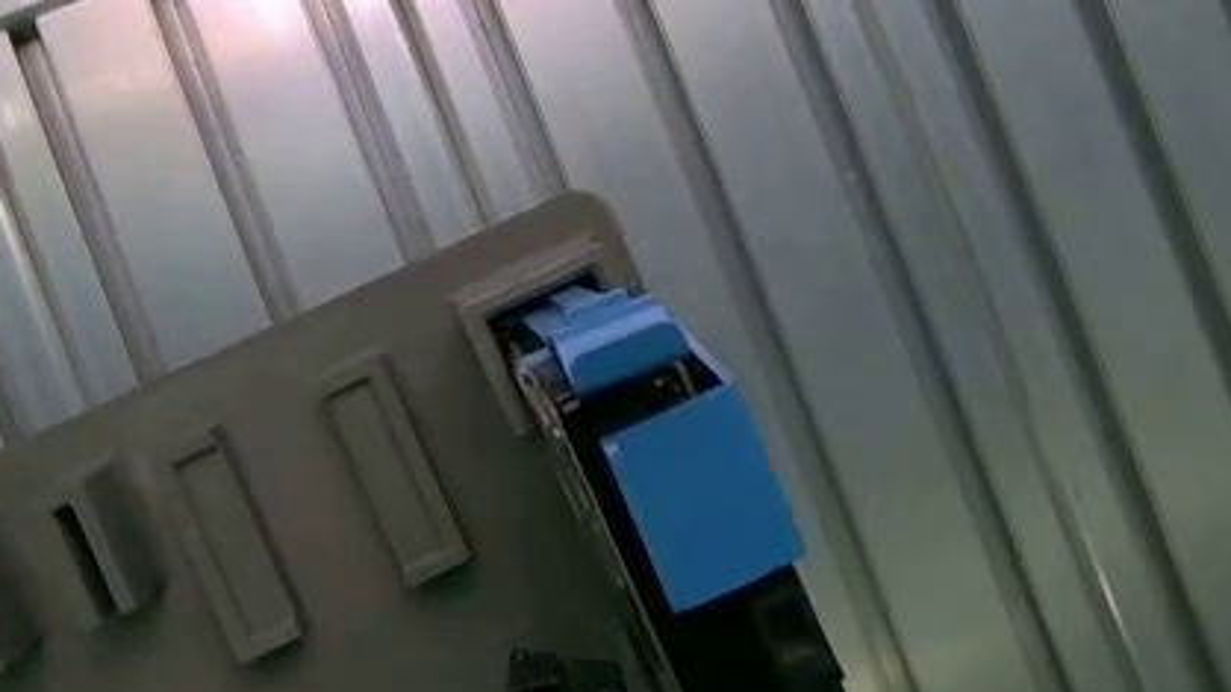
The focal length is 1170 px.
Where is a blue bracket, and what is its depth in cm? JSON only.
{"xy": [693, 469], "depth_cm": 16.1}
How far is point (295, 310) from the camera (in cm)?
31.4
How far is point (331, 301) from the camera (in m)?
0.31
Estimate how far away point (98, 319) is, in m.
0.31
